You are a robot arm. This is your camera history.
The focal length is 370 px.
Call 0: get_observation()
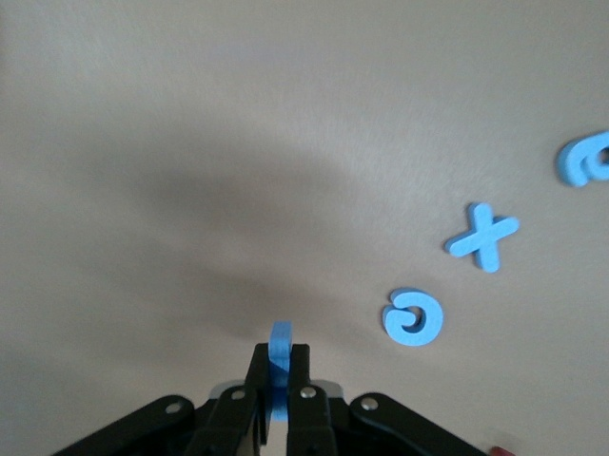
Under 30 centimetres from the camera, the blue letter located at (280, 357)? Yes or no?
yes
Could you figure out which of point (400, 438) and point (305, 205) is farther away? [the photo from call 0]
point (305, 205)
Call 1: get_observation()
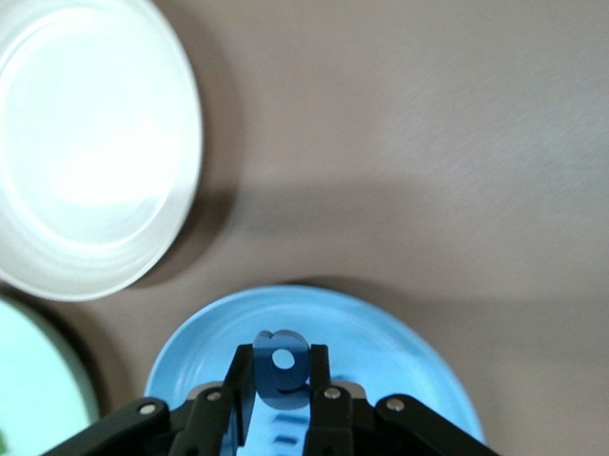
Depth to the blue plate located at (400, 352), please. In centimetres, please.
around 20.0 centimetres
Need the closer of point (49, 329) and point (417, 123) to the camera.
point (417, 123)
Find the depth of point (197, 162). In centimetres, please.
around 21.8 centimetres
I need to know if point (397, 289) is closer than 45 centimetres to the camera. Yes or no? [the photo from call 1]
yes
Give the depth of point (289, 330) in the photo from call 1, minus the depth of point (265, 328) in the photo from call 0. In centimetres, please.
-6.2 centimetres
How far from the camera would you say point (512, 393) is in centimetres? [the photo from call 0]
around 21.3 centimetres
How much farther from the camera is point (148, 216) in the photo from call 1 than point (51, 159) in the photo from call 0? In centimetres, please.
4.0 centimetres
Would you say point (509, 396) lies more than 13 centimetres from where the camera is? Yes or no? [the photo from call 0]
yes
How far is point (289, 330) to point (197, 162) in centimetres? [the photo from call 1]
around 12.0 centimetres
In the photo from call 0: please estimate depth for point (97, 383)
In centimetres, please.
around 22.0 centimetres
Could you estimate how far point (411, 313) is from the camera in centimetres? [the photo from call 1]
around 21.2 centimetres
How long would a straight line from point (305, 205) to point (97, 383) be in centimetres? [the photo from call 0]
around 16.5 centimetres
